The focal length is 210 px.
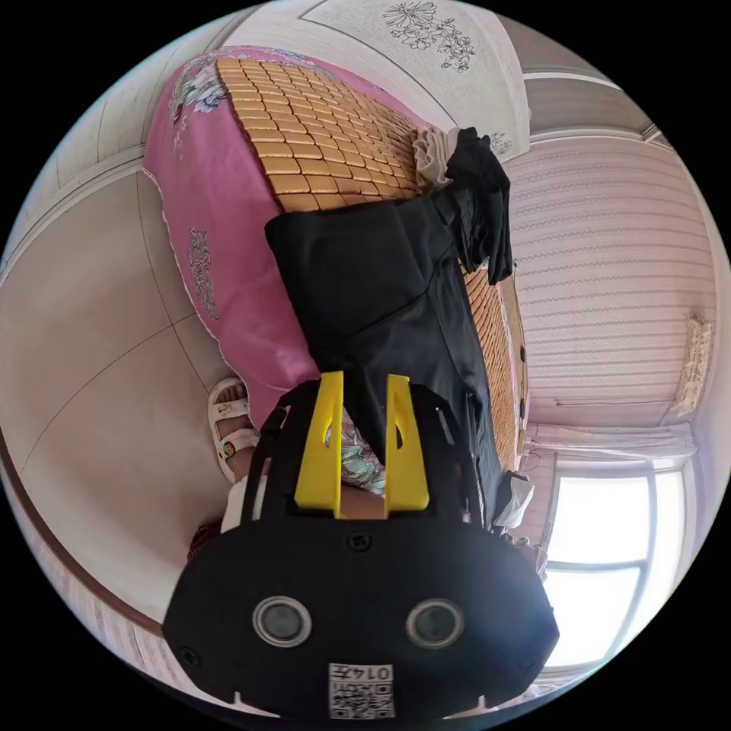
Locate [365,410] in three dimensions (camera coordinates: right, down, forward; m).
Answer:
(-0.002, 0.033, 0.187)

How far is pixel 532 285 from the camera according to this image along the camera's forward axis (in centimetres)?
143.8

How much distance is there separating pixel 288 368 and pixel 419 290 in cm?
17.6

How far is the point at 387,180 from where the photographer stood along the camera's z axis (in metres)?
0.245

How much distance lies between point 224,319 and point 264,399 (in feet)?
0.344

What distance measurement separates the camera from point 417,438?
8.2 cm

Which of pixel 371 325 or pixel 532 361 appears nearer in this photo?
pixel 371 325

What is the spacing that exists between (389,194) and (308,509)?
35.7 centimetres

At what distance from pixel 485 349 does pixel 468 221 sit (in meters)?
0.337

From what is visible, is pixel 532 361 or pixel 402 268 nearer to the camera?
pixel 402 268

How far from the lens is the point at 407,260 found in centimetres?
22.9

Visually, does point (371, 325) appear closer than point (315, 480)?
No

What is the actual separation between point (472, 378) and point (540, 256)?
181.7cm

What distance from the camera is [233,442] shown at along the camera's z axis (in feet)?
1.534

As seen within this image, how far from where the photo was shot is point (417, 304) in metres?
0.243

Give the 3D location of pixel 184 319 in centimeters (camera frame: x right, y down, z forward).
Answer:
(-49.5, -14.3, 44.2)

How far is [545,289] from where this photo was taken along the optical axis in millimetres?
1378

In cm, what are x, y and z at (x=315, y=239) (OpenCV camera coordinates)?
(-4.1, -10.4, 14.6)

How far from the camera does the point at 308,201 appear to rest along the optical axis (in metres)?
0.155

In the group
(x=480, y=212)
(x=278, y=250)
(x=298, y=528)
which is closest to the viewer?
(x=298, y=528)

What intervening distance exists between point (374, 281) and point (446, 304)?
0.548 ft

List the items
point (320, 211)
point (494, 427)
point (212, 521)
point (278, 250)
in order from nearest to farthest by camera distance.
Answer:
1. point (278, 250)
2. point (320, 211)
3. point (212, 521)
4. point (494, 427)

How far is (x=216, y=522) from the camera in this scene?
450 mm
